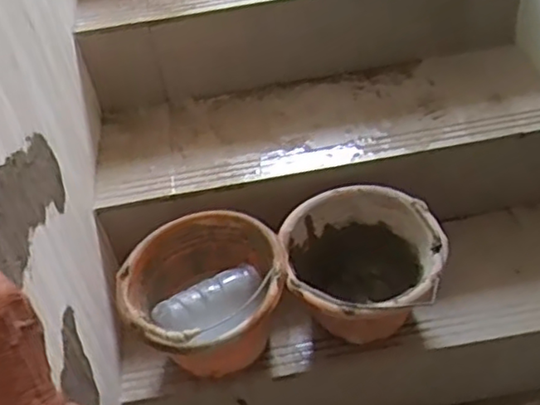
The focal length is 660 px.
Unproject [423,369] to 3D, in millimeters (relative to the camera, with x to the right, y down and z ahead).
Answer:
(255, 277, 1086)

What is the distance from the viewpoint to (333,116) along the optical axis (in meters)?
1.214

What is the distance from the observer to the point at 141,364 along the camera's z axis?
104.0cm

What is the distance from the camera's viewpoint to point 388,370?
1.076m

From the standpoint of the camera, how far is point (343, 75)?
123.7 cm

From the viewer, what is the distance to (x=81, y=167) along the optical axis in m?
1.048

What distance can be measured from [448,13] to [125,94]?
0.627 m

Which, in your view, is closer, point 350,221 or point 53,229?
point 53,229

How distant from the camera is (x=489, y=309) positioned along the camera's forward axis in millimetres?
1017

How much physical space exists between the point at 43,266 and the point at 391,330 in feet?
1.737

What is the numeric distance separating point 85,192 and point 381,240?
474mm

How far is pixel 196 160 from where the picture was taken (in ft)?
3.693

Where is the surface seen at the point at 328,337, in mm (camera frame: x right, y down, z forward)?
(94, 214, 1046)

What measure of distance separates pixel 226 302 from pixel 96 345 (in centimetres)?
19.1

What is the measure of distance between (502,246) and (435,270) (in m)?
0.325

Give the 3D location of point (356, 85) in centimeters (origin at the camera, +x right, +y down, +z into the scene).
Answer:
(16.1, -21.9, 122.7)

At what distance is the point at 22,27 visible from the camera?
0.862m

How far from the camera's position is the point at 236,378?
3.401 feet

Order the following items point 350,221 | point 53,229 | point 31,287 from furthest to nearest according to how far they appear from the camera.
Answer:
point 350,221 → point 53,229 → point 31,287

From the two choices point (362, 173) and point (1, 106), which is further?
point (362, 173)

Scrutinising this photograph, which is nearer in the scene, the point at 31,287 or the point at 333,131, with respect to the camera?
the point at 31,287

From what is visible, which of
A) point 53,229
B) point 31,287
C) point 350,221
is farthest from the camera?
point 350,221

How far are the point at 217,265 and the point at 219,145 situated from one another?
218mm
